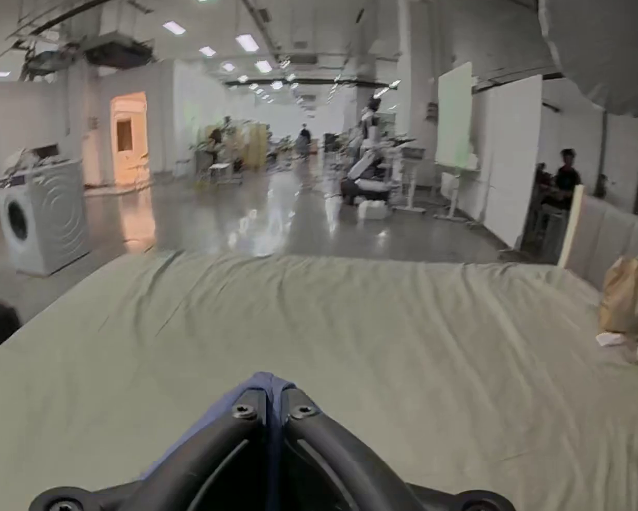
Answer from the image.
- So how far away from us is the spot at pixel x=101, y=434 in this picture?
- It's 32.0 centimeters away.
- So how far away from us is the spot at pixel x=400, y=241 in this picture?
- It's 286.9 centimeters away.
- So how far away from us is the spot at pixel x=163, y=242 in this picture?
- It's 258.2 centimeters away.
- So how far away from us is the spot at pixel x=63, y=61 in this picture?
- It's 390.2 centimeters away.
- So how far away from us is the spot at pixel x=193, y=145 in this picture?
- It's 626.6 centimeters away.
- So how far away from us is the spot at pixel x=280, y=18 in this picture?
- It's 560.4 centimeters away.
